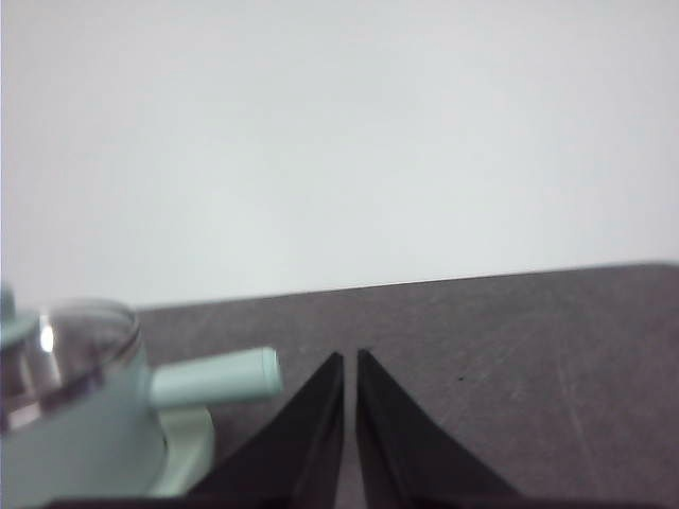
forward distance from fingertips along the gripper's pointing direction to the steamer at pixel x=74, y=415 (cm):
9.7
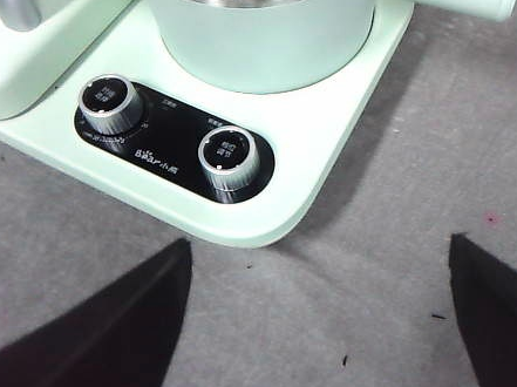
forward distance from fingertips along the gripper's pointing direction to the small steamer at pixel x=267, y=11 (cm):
18.2
